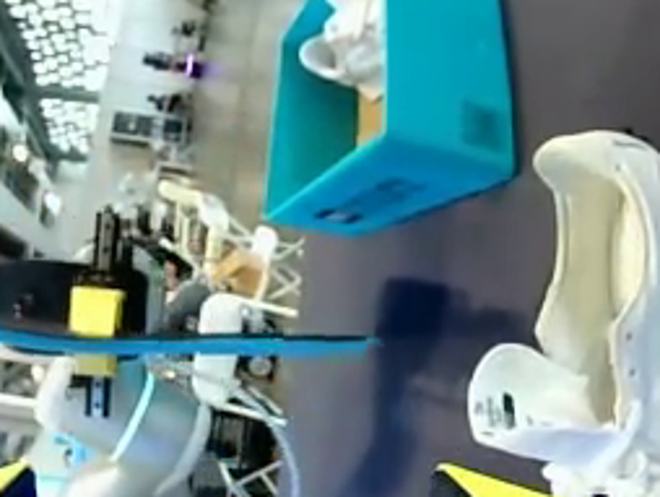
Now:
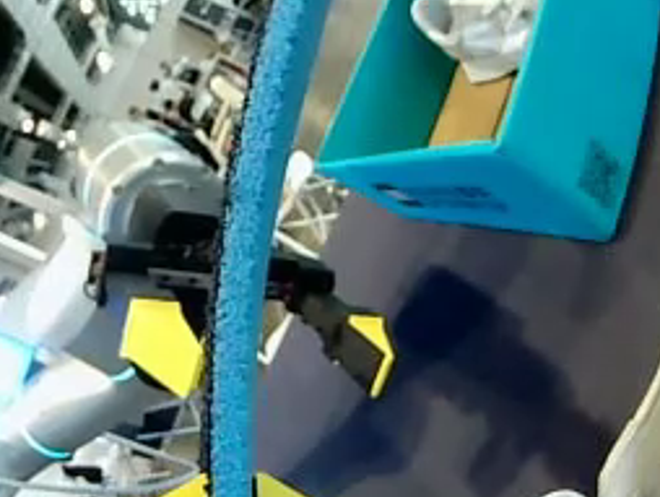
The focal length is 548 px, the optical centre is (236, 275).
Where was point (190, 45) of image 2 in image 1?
[129, 162]
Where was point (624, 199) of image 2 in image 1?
[513, 137]
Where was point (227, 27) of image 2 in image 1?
[158, 134]
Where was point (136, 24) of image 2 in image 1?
[72, 158]
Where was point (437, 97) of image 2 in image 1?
[351, 128]
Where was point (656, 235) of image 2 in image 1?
hidden
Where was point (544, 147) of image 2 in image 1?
[422, 119]
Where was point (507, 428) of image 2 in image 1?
hidden
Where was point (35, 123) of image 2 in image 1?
hidden
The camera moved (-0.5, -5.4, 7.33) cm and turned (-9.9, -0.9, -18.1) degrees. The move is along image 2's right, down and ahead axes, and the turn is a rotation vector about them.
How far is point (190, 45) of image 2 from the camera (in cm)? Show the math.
In image 1: (129, 162)
Lens distortion: too large to triangulate
Estimated depth ≈ 733.3 cm
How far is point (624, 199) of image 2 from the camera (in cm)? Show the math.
In image 1: (513, 137)
Lens distortion: too large to triangulate
Estimated depth ≈ 35.1 cm
